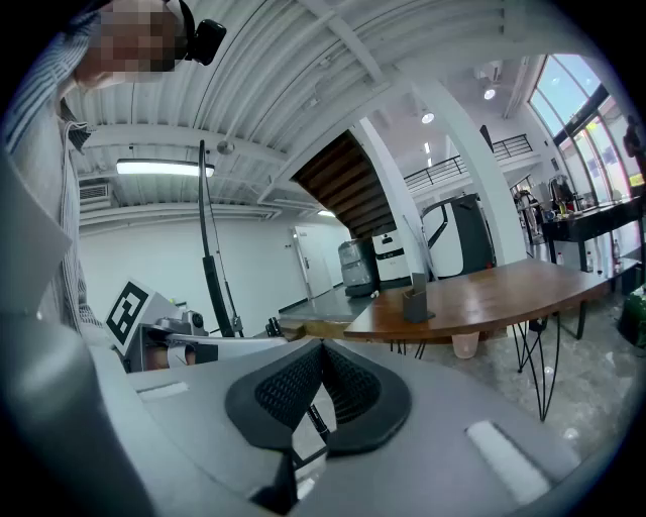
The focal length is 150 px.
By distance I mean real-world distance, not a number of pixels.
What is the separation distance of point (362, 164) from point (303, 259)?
8.578 ft

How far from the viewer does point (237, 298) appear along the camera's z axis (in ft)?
8.733

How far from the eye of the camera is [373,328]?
54.2cm

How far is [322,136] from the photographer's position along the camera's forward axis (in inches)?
65.57

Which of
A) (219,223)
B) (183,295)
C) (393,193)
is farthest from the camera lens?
(219,223)

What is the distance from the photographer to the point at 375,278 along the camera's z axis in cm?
265.5

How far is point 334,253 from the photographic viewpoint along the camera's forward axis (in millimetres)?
4912

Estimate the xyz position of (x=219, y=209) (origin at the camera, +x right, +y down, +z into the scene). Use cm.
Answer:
(-196.8, -96.0, 247.4)

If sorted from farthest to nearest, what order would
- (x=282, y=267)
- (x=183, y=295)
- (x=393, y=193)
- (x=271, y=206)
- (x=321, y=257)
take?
(x=321, y=257)
(x=282, y=267)
(x=271, y=206)
(x=183, y=295)
(x=393, y=193)

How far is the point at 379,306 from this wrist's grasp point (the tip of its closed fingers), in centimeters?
74.2

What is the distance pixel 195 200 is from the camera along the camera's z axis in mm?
2335

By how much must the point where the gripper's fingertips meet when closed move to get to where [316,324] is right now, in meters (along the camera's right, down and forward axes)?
(-0.102, 0.894, 2.035)

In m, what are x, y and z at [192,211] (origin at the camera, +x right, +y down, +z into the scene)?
(-2.435, -0.905, 2.236)

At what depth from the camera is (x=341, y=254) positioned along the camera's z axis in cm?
288.3

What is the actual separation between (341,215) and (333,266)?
189.1cm

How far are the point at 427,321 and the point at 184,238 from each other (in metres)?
3.555

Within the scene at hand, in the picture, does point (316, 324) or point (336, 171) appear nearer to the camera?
point (316, 324)

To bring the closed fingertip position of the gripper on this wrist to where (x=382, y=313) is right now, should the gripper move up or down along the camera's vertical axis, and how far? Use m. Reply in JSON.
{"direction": "down", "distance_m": 0.194}

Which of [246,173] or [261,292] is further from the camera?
[261,292]

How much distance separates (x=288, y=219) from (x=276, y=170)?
1648mm

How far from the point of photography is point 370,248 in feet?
9.098

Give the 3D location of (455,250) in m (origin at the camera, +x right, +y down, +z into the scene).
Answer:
(1.370, -0.098, 1.293)

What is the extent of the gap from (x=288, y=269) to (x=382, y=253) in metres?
2.243

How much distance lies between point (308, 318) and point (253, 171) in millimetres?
2609

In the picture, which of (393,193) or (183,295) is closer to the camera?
(393,193)

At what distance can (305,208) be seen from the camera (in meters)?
3.612

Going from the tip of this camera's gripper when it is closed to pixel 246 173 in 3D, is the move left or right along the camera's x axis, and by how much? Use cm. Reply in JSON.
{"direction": "left", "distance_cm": 129.3}
